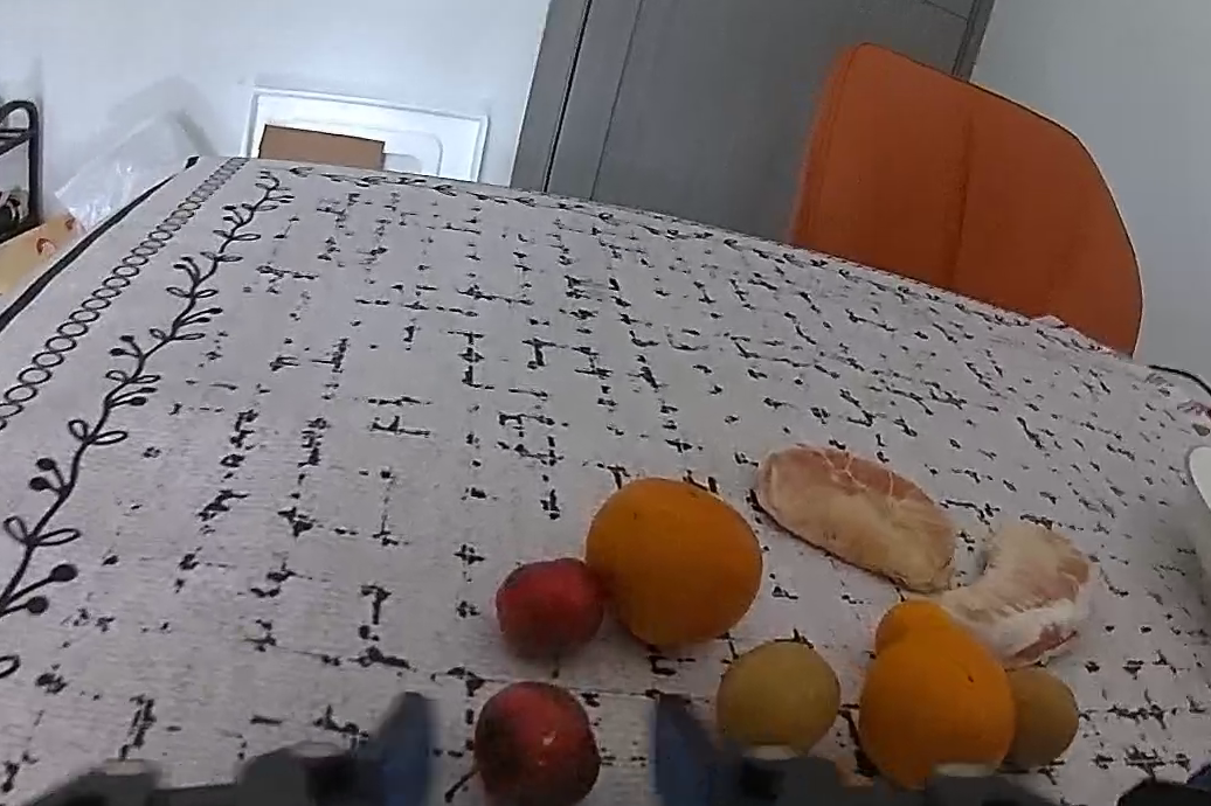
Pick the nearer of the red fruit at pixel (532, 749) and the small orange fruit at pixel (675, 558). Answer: the red fruit
